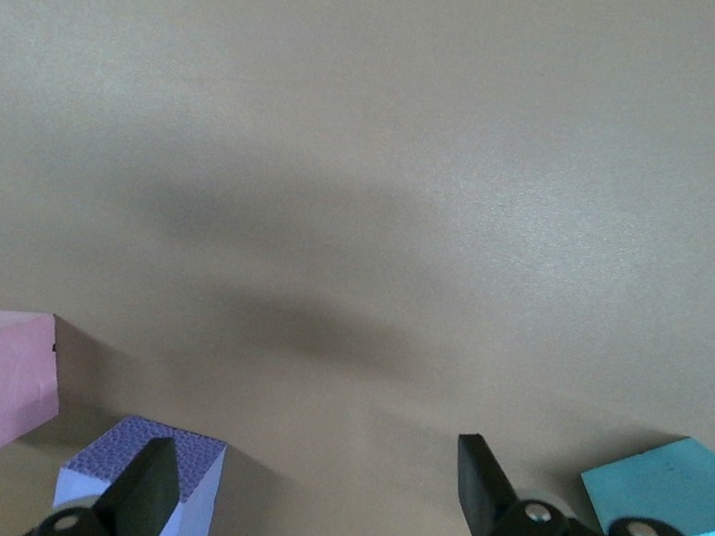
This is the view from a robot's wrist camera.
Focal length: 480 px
What's the depth of the point at [697, 374] in this frame?
A) 0.127 meters B) 0.241 meters C) 0.458 meters D) 0.067 meters

B)

I'd like the distance from the camera to the point at [700, 61].
A) 0.415 meters B) 0.121 meters C) 0.769 meters D) 0.224 meters

D)

Is the point at [487, 16] less than 0.37 meters away from where the picture was taken?
A) No B) Yes

B)

depth of the point at [313, 178]
A) 0.244 meters B) 0.157 meters C) 0.102 meters

A)

Tell me the distance from the camera to the point at [256, 439].
A) 0.143 meters B) 0.484 meters C) 0.891 meters D) 0.263 meters

D)

Quick sanity check: the point at [705, 398] more than 0.19 meters out from the camera?
A) Yes B) No

A)

Can you estimate how far the point at [509, 353] is from the point at [697, 374]?
A) 0.165 meters B) 0.053 meters C) 0.030 meters D) 0.094 meters

D)

